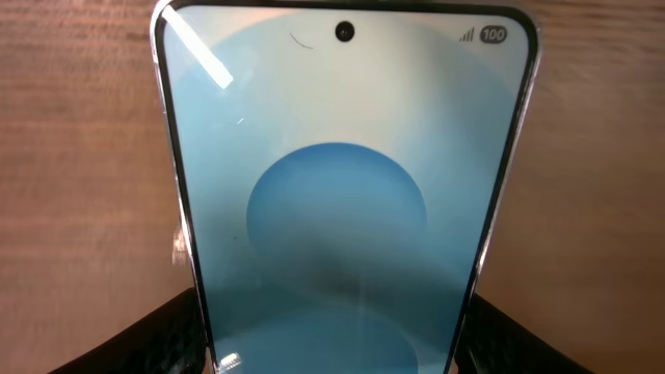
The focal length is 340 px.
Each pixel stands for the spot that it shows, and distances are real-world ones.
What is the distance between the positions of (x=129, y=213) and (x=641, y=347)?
0.194 meters

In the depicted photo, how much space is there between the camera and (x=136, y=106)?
0.257 ft

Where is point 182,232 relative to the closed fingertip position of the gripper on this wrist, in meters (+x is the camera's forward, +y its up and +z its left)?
(0.000, 0.021, 0.042)

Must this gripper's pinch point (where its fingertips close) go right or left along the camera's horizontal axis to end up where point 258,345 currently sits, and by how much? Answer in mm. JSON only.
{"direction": "left", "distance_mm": 19}

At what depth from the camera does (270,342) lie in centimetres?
9.0

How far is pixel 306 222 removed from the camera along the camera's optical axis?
7.7 cm

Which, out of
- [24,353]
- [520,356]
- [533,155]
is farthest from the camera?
[24,353]

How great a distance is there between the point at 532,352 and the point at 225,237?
0.219 feet

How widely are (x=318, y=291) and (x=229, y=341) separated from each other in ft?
0.094

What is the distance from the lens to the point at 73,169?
85 mm

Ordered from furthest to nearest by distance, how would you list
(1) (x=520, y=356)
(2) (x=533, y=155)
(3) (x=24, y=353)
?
1. (3) (x=24, y=353)
2. (2) (x=533, y=155)
3. (1) (x=520, y=356)

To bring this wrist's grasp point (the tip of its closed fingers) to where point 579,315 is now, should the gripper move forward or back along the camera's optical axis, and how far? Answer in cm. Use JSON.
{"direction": "forward", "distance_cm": 2.8}

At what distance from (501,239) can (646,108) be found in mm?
50

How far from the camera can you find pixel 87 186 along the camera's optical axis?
0.286 ft

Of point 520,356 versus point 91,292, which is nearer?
point 520,356

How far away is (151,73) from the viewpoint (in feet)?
0.246

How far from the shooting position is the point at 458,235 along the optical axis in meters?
0.079

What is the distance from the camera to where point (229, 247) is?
79 millimetres

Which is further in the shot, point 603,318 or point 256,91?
point 603,318

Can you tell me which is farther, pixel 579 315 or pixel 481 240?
pixel 579 315

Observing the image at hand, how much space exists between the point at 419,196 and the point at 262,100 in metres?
0.039

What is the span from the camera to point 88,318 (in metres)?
0.109

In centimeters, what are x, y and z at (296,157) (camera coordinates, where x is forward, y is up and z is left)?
(7.1, 0.6, 0.8)

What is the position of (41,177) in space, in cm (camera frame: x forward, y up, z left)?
(8.5, 0.3, 7.5)

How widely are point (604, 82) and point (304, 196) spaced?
79 millimetres

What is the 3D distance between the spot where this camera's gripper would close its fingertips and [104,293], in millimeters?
71

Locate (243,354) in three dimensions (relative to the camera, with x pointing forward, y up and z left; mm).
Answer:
(91, -46, 24)
